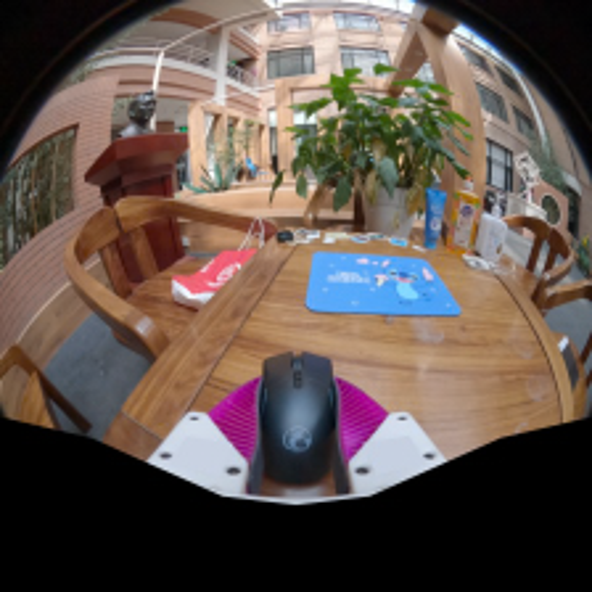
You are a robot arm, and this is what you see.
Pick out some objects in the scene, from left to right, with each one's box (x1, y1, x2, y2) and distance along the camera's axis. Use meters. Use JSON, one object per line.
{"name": "wooden chair", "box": [63, 196, 254, 359], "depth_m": 0.350}
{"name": "red wooden podium", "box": [85, 132, 188, 283], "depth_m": 1.062}
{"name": "red and white bag", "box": [172, 219, 264, 309], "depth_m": 0.608}
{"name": "green potted plant", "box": [182, 130, 243, 193], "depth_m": 5.207}
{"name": "green potted plant", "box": [285, 69, 473, 238], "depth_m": 0.779}
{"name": "blue mouse pad", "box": [307, 251, 460, 317], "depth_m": 0.381}
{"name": "blue tube", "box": [426, 188, 447, 248], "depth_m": 0.470}
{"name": "yellow bottle", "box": [447, 177, 481, 254], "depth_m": 0.434}

